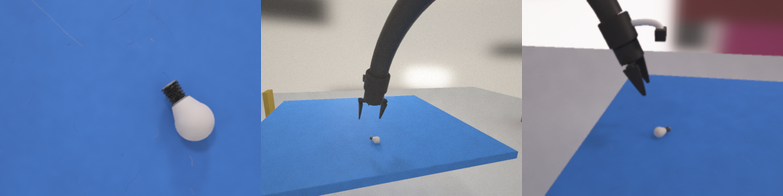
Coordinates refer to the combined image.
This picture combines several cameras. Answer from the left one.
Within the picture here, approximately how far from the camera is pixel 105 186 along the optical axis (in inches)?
8.86

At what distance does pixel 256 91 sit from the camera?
0.731 feet

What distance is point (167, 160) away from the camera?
0.223 meters

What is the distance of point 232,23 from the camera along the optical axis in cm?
22.9

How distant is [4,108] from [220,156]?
16.2 cm

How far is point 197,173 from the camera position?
8.69 inches

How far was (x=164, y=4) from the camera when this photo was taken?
23.4 cm

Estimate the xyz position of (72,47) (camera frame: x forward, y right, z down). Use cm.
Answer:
(23.7, -4.3, -3.7)

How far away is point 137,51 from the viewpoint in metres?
0.233

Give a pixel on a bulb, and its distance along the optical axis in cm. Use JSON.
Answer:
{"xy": [189, 113], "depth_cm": 20.1}

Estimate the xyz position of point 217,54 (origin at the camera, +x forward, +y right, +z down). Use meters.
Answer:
(0.228, 0.062, -0.031)

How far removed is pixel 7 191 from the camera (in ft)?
0.757
